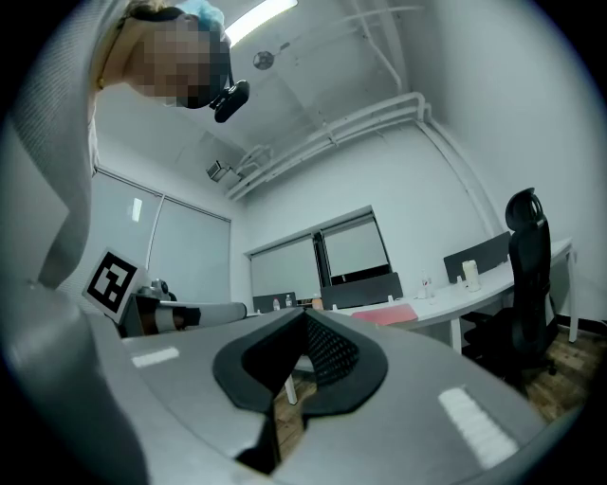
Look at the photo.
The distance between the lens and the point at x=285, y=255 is 203 cm.
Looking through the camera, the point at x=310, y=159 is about 205 cm away.
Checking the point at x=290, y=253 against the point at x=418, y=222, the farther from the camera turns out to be the point at x=290, y=253.
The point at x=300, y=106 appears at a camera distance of 176 cm.
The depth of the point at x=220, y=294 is 176 cm.
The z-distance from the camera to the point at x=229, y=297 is 186 cm.
